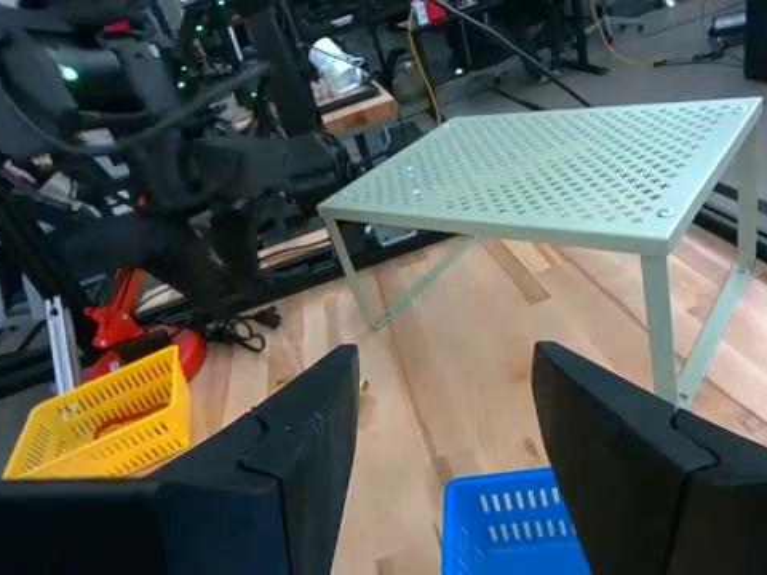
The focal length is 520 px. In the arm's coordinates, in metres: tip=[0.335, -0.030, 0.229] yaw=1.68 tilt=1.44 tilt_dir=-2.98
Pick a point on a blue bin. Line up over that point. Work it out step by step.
Blue bin: pixel (508, 527)
Going straight down, the gripper lands: below the image
Error right in the image ≈ -0.020 m
Error up in the image ≈ 0.120 m
Image right, in the arm's axes = (cos(yaw), sin(yaw)) = (cos(1.68), sin(1.68)) = (-0.109, 0.994)
Image up, in the arm's axes = (-sin(yaw), cos(yaw)) = (-0.994, -0.109)
Move = error right × image right + error up × image up = -0.020 × (-0.109, 0.994) + 0.120 × (-0.994, -0.109) = (-0.117, -0.033) m
New position = tip + move = (0.335, -0.030) + (-0.117, -0.033) = (0.218, -0.063) m
Length of the move = √((-0.117)² + (-0.033)²) = 0.122 m
Lined up already (within 0.02 m)? 0.122 ≥ 0.02, so no
